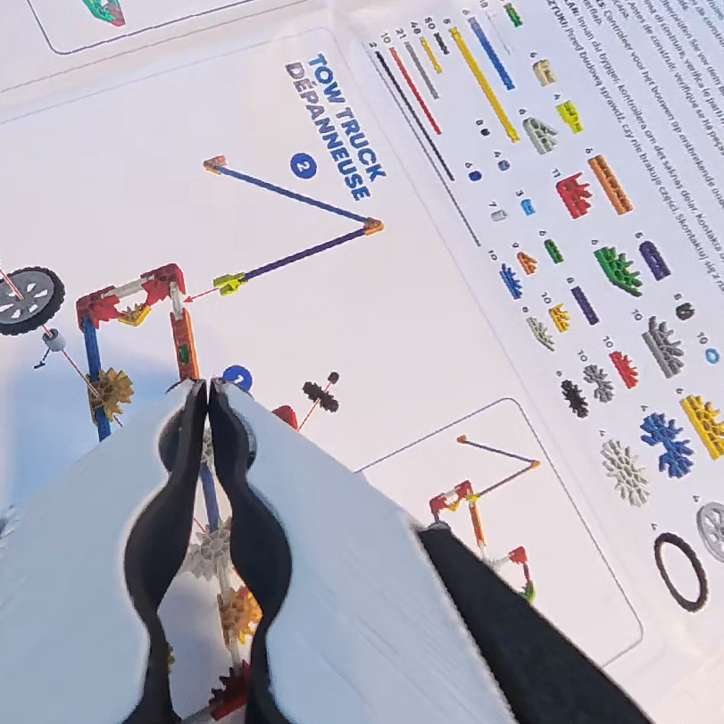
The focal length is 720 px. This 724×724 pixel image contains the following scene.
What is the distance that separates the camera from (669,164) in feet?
0.774

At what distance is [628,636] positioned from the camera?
0.177m

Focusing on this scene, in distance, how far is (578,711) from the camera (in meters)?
0.073

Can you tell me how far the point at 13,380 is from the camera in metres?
0.141

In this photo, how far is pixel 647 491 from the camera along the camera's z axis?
19.5cm

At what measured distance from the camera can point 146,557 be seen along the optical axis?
88 mm

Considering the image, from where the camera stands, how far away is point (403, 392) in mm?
178
